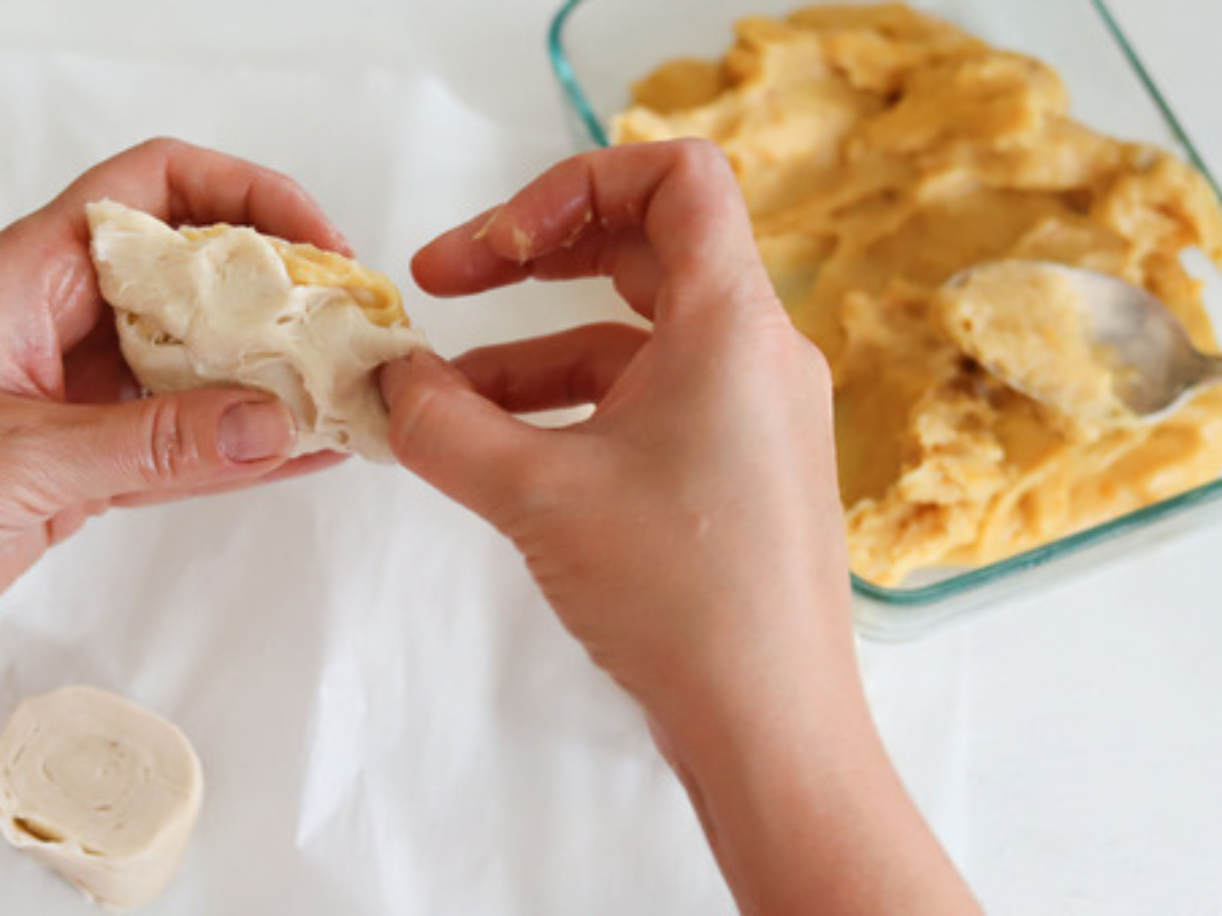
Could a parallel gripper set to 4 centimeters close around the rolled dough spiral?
Nope.
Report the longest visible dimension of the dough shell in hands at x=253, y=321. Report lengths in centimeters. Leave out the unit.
7.5
